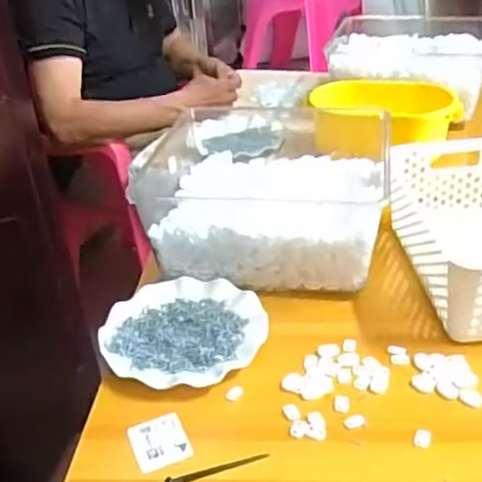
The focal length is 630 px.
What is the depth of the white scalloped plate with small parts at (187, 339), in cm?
72.6
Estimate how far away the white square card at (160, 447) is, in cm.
60.8
